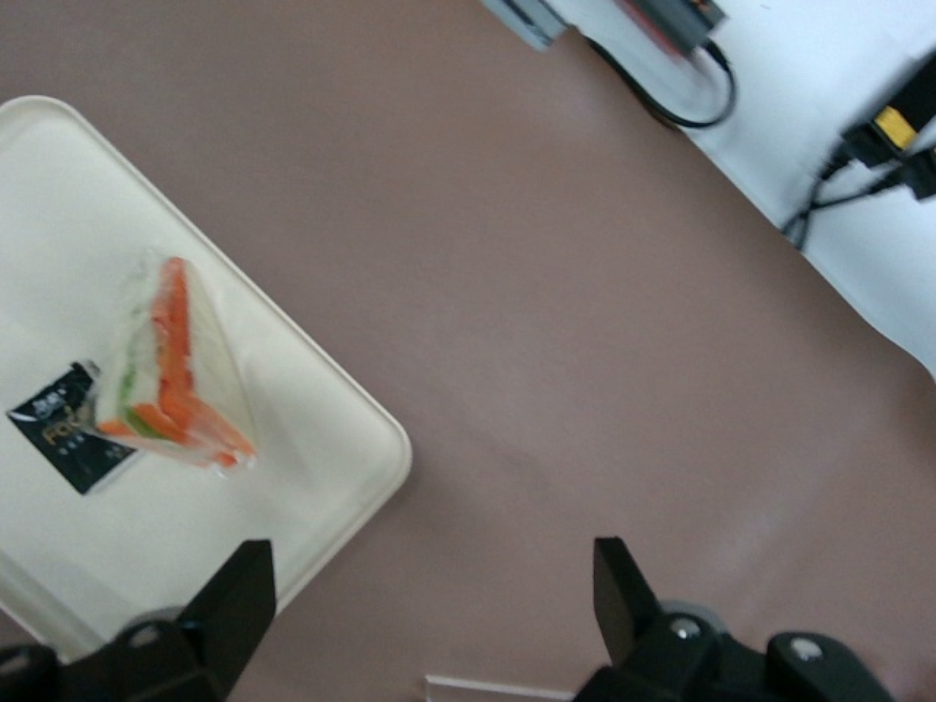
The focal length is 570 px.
What is the lateral distance, with direction, from the gripper tips to the tray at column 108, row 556?
Options: left: 24.7cm | right: 24.7cm
left: 24.7cm
Please tell me the depth of the tray as seen from the camera.
Options: 19.2cm | 39.0cm | 79.2cm | 160.6cm
39.0cm
